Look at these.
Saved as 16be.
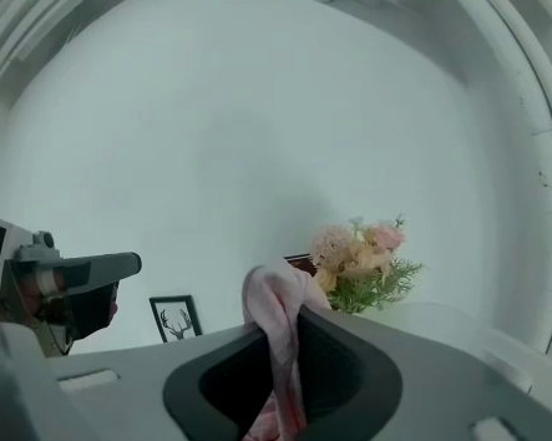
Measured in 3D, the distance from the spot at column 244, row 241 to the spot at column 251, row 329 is 0.421 m.
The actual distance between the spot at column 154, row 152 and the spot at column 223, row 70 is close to 0.337 m.
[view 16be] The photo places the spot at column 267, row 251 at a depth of 0.498 m.
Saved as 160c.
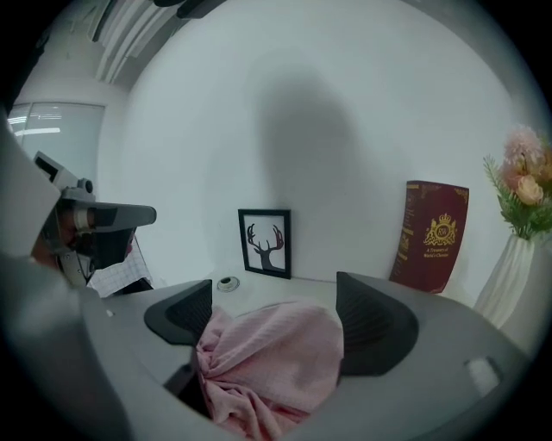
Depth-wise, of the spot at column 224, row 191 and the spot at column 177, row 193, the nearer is the spot at column 224, row 191.
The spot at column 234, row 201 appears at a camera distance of 0.372 m.
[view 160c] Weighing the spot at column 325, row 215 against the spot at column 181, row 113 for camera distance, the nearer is the spot at column 325, row 215.
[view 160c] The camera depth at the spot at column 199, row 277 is 0.523 m.
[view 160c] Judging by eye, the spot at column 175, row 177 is 0.458 m from the camera.
